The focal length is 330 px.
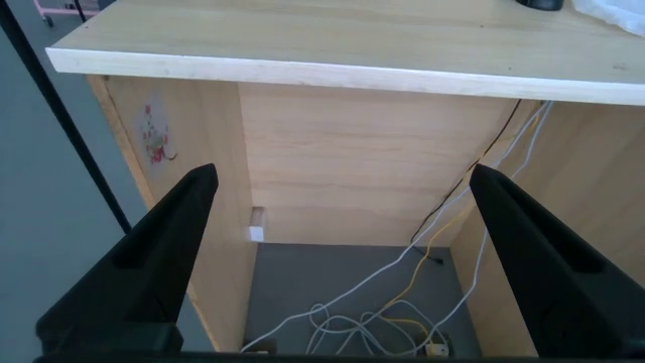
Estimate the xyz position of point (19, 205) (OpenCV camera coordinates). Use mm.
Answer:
(-1048, 52, 1188)

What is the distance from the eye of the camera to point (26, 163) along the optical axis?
1.300 meters

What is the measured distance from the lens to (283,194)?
1.056 m

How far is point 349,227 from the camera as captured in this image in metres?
1.181

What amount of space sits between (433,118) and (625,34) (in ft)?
1.839

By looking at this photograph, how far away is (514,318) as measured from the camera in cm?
91.7

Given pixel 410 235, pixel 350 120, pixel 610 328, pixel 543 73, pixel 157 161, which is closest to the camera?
pixel 610 328

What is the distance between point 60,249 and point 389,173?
3.480ft

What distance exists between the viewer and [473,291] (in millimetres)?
1099

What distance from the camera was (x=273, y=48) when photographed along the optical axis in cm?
22.3

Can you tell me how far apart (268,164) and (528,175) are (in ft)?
2.284

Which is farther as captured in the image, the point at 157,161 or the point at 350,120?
the point at 350,120

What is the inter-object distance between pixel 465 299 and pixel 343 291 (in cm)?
41.5

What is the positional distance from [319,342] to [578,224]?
0.757 m

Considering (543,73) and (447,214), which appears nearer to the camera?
(543,73)

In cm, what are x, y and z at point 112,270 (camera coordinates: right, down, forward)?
(-5.0, 1.9, 8.1)

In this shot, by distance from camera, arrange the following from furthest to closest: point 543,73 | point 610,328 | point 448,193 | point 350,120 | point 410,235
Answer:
point 410,235
point 448,193
point 350,120
point 543,73
point 610,328

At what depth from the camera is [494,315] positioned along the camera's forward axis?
997 mm

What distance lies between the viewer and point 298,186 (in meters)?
1.036

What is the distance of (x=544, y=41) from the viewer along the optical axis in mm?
276

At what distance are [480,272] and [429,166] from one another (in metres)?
0.385

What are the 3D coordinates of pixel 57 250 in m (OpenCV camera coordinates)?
(-0.829, 0.192, 1.076)

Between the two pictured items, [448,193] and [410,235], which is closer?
[448,193]
